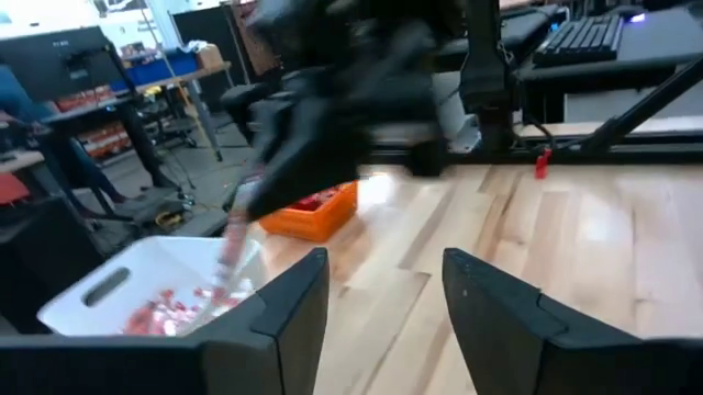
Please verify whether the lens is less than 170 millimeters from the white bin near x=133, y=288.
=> No
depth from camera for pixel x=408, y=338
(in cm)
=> 32.0
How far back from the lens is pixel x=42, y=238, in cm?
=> 198.2
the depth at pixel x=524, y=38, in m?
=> 0.871
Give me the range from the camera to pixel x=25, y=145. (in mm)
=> 2350
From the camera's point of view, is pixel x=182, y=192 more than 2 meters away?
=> Yes
